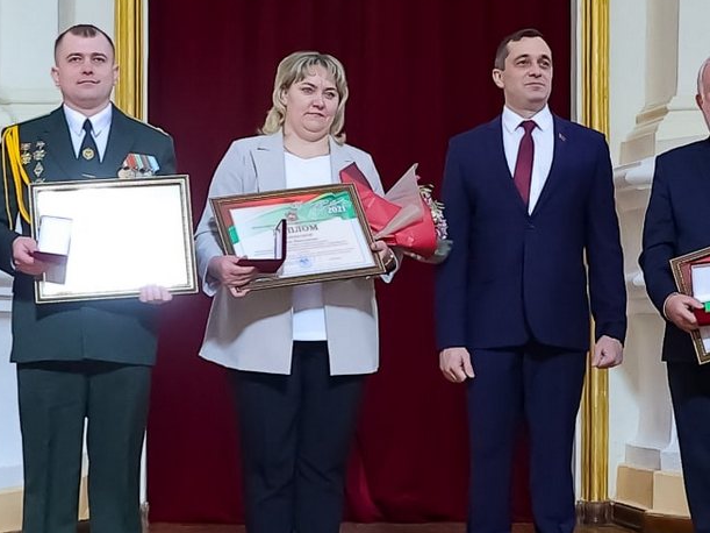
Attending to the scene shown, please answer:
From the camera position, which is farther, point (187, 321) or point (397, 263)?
point (187, 321)

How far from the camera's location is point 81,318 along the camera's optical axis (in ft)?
10.9

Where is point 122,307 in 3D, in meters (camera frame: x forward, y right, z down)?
(3.36, -0.54, 0.10)

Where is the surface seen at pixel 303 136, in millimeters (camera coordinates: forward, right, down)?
(3611, -127, -322)

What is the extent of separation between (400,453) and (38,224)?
2.88 metres

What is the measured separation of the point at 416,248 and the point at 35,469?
1.03 metres

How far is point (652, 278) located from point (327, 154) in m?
0.88

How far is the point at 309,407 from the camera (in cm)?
356

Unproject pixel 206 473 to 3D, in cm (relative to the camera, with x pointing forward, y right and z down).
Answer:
(577, -59, 82)

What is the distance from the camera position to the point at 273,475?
11.7 ft

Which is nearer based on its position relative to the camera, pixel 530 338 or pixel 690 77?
pixel 530 338

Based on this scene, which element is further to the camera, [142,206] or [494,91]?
[494,91]

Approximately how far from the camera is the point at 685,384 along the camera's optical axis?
361 cm

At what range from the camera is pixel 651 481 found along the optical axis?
18.2 ft

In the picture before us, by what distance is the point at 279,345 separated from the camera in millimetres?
3484

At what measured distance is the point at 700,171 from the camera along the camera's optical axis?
11.8 feet

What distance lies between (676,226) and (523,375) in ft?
1.76

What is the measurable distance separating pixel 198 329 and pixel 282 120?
220cm

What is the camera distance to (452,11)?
19.4ft

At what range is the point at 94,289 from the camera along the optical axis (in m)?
3.26

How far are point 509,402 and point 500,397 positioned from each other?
0.10 feet
